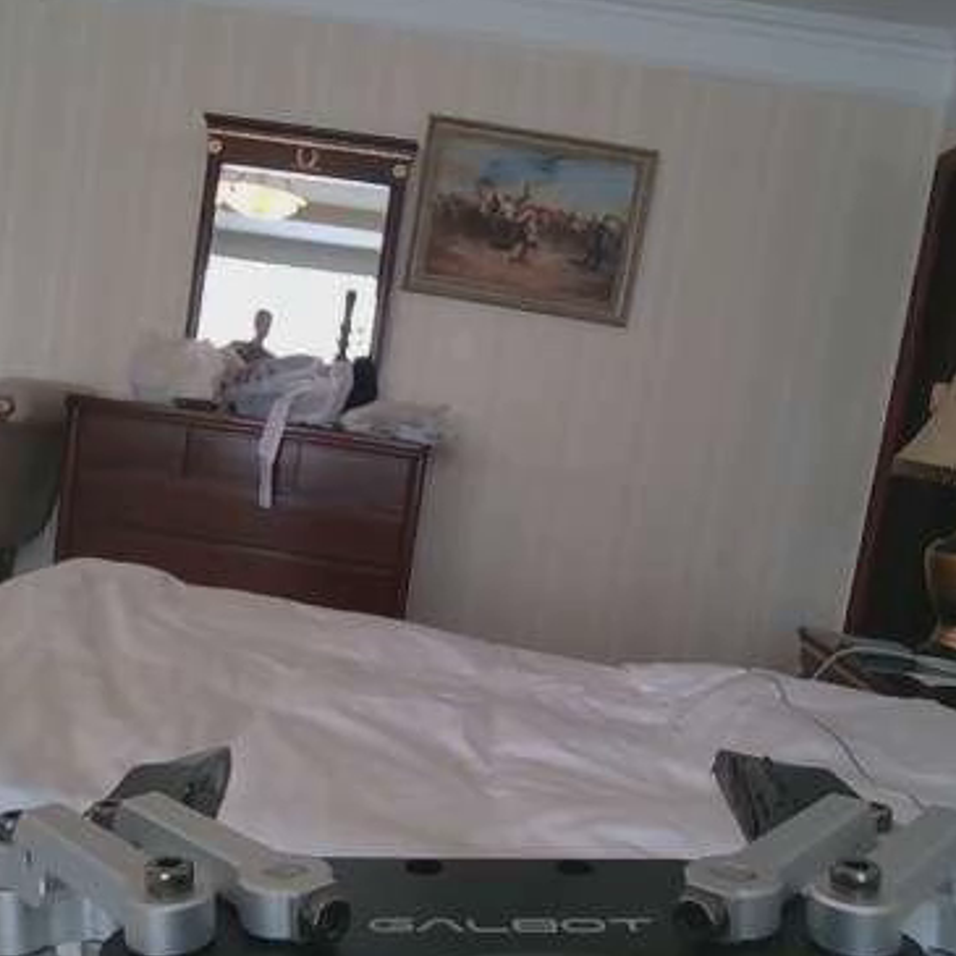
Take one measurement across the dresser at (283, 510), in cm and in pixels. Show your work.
Real size: about 114.5 cm
Edge pixels: (65, 477), (414, 531)
Apparent size = sqrt((414 - 65)^2 + (531 - 477)^2) = 353 px
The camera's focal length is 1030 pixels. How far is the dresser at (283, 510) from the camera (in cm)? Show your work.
Depth = focal length * real size / apparent size = 1030 * 114.5 / 353 = 334.1 cm
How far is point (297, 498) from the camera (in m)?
3.293
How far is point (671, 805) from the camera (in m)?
1.074
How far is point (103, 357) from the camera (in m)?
3.772
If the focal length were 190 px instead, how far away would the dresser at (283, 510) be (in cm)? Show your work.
Depth = focal length * real size / apparent size = 190 * 114.5 / 353 = 61.6 cm
